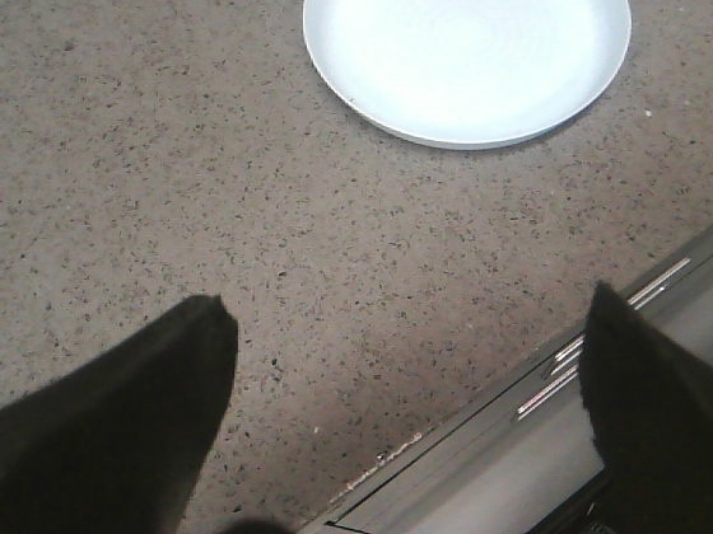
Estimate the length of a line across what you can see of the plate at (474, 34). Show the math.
True span ~ 18.0 cm
Edge pixels: (304, 36), (629, 36)
Apparent span = 629 - 304 = 325 px
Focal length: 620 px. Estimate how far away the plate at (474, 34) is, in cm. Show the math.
Distance from the camera = focal length * true span / apparent span = 620 * 18.0 / 325 = 34.3 cm
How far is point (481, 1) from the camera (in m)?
0.377
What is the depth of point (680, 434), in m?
0.083
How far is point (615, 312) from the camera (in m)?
0.102
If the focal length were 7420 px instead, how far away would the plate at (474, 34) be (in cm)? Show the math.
Distance from the camera = focal length * true span / apparent span = 7420 * 18.0 / 325 = 411.0 cm
